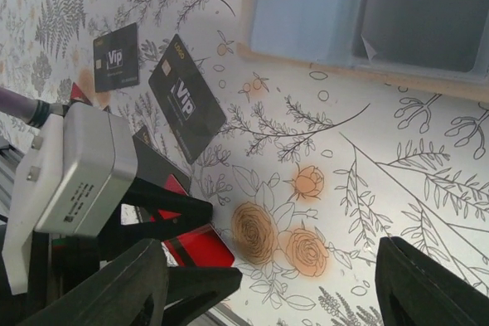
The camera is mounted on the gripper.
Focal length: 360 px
**In the camera's image, would moving the larger black card near column 188, row 98 straight to the right head it toward the small black card near column 114, row 57?**
no

**Suppose the camera were aimed squarely at the larger black card near column 188, row 98. Which way, left or right, should it pan to center the small black card near column 114, row 57?**
left

